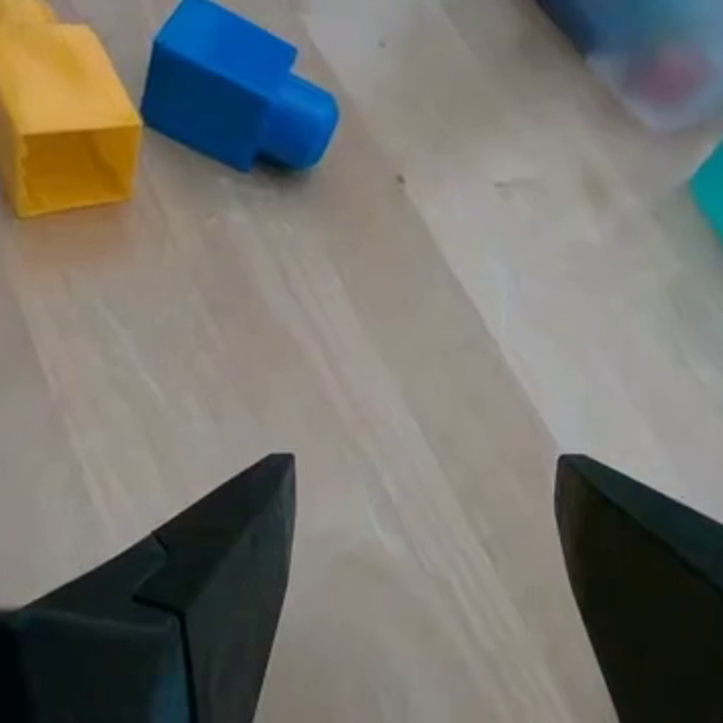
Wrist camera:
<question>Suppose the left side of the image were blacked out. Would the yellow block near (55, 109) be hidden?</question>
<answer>yes</answer>
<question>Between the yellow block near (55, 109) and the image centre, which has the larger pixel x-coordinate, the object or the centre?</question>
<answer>the centre</answer>
